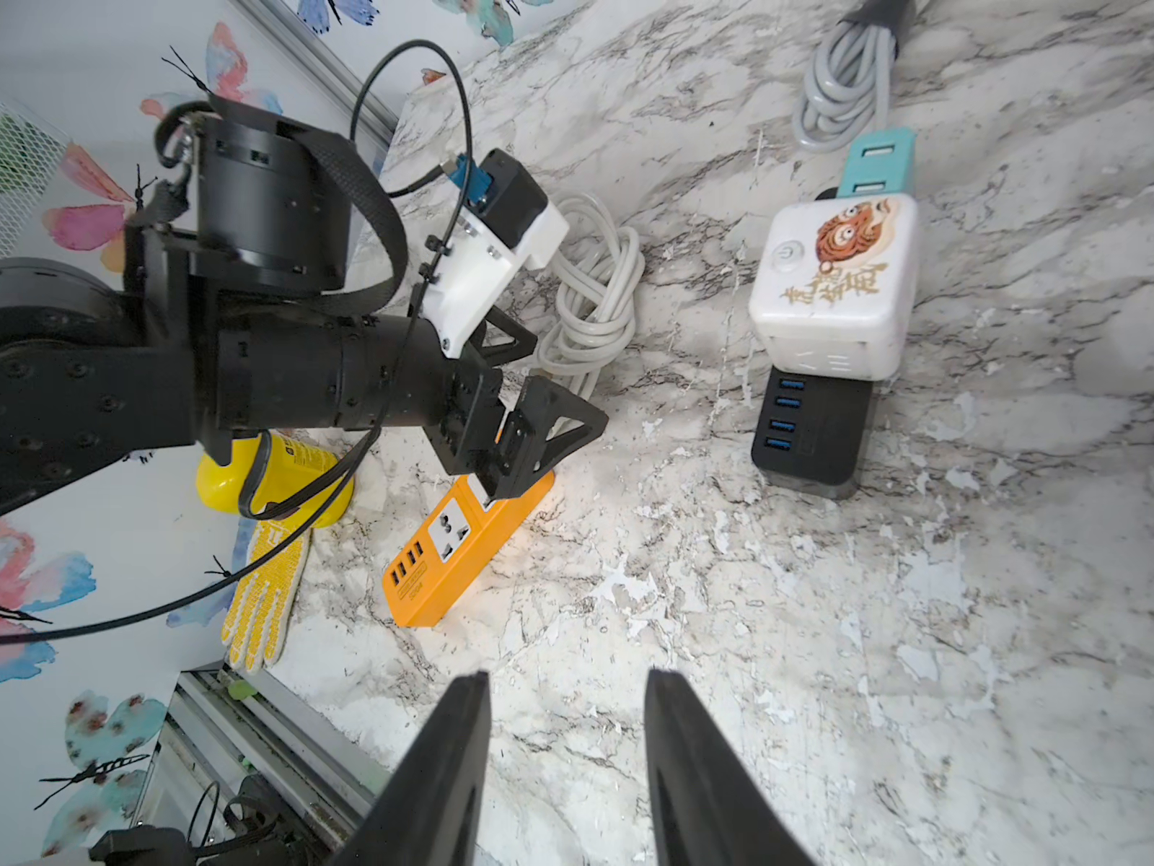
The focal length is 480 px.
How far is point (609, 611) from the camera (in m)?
0.31
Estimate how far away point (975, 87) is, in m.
0.28
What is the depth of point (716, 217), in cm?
35.2
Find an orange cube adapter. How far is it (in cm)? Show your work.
Position in the image: (465, 530)
Edge pixels: (432, 513), (489, 561)
Size in the image = sqrt((489 - 432)**2 + (561 - 513)**2) = 75 px
Physical size ~ 5.6 cm
Depth = focal length * physical size / size in the image = 480 * 5.6 / 75 = 35.8 cm
